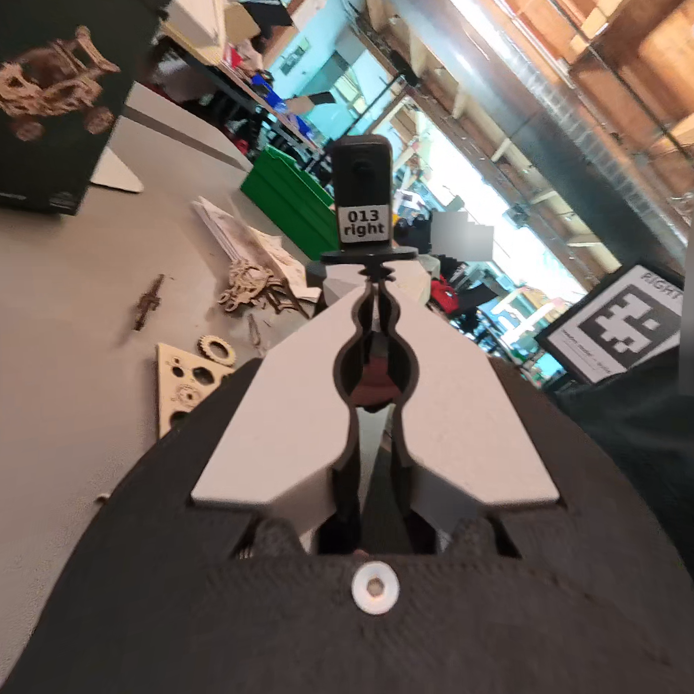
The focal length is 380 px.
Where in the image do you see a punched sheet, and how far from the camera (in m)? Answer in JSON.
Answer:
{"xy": [183, 382], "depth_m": 0.271}

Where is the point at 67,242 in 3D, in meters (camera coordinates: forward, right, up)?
(0.297, -0.205, 0.079)

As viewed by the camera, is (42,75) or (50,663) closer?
(50,663)

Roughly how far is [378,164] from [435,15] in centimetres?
508.8

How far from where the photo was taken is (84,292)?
275 millimetres

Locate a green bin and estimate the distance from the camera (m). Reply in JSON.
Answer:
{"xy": [288, 196], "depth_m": 0.742}

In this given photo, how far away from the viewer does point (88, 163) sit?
0.291 metres

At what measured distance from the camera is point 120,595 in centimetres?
5.7

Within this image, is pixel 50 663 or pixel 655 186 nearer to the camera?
pixel 50 663

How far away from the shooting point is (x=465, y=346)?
97mm

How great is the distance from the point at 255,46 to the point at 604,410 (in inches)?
154.21

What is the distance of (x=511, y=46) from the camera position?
3283 millimetres

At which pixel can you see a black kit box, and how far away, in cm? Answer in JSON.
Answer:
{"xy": [24, 44], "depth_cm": 22.0}

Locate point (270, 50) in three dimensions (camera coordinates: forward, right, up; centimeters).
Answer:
(386.8, -78.0, 312.2)

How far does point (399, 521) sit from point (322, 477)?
1.124ft

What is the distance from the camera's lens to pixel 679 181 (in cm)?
347.8

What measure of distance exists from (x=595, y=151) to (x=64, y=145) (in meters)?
4.433

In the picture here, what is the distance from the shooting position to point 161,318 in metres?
0.314

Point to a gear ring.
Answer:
[216,348]

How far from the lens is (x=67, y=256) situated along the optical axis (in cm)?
28.6

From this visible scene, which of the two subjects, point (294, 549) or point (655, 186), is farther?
point (655, 186)
